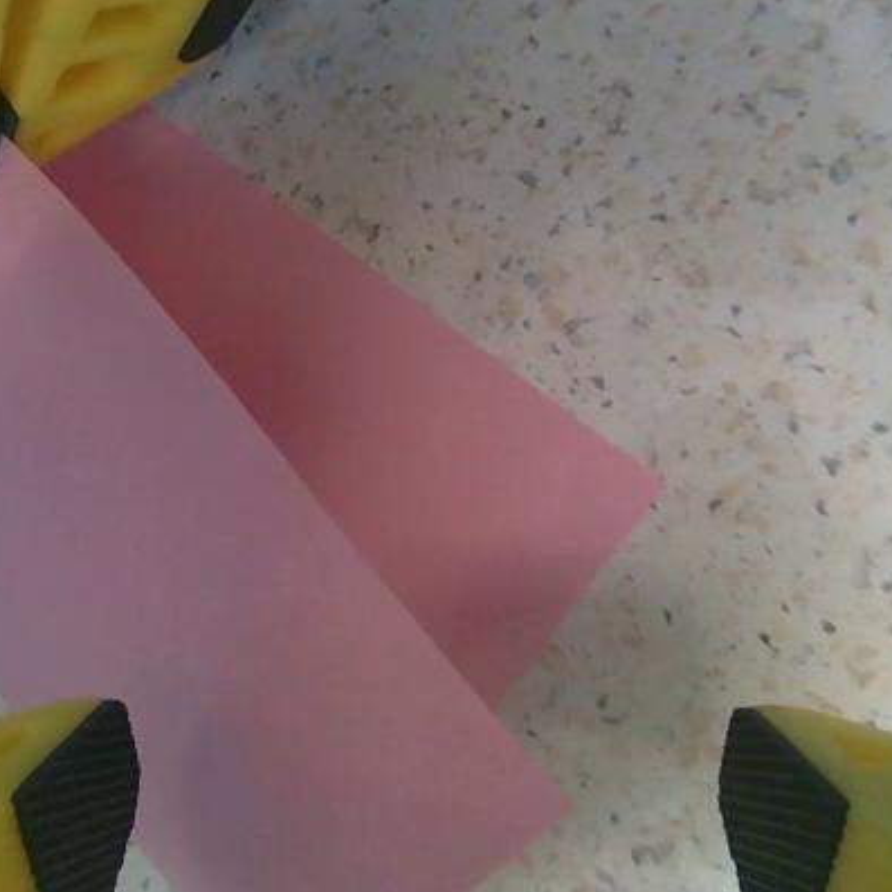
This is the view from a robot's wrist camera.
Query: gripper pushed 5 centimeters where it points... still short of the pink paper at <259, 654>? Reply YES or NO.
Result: NO.
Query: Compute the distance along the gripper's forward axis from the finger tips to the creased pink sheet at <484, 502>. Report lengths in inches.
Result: Looking down the gripper's axis, the fingertips are behind the creased pink sheet at <484, 502> by 1.9 inches.
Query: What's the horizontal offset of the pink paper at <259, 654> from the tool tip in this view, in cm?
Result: The arm's lateral step to align the jaws with the pink paper at <259, 654> is 2.4 centimeters to the left.
